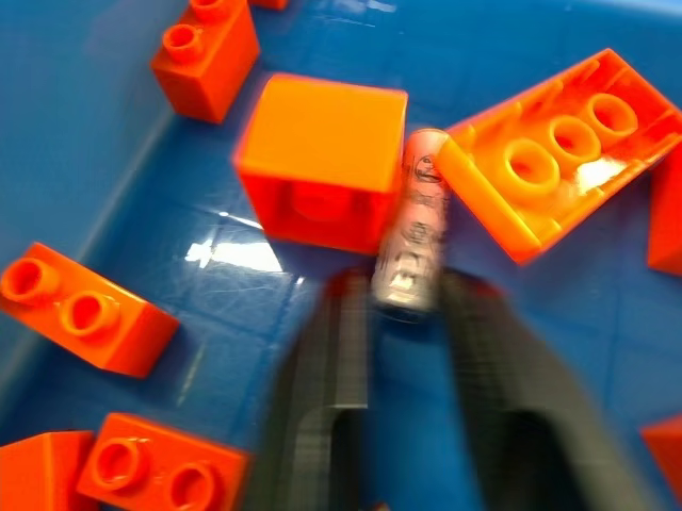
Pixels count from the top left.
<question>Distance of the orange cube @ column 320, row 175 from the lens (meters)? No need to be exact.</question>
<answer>That's 0.09 m.</answer>
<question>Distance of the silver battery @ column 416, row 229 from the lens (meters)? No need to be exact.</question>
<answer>That's 0.10 m.</answer>
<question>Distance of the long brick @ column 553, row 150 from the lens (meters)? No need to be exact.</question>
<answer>That's 0.10 m.</answer>
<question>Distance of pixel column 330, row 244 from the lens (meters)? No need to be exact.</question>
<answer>That's 0.11 m.</answer>
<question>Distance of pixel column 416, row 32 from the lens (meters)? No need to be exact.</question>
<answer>That's 0.14 m.</answer>
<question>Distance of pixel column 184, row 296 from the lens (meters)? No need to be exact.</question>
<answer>That's 0.11 m.</answer>
